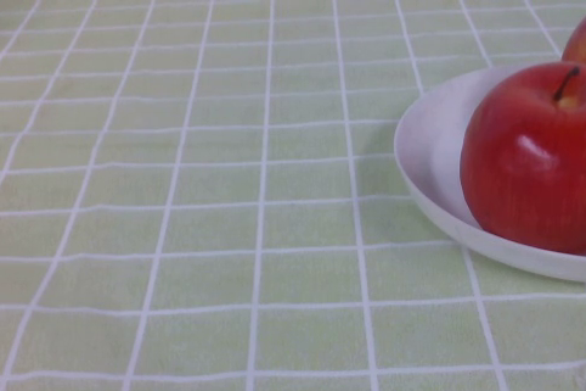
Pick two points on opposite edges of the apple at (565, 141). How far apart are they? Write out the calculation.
True span: about 7.6 cm
Opposite edges: (544, 249), (581, 65)
Span in pixels = sqrt((581 - 544)^2 + (249 - 65)^2) = 188 px
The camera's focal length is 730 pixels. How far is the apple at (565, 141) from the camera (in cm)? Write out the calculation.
Depth = focal length * true span / span in pixels = 730 * 7.6 / 188 = 29.5 cm
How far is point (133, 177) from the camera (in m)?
0.404
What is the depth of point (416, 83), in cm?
46.9
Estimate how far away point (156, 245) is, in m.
0.357
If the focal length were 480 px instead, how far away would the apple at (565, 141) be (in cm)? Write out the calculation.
Depth = focal length * true span / span in pixels = 480 * 7.6 / 188 = 19.4 cm
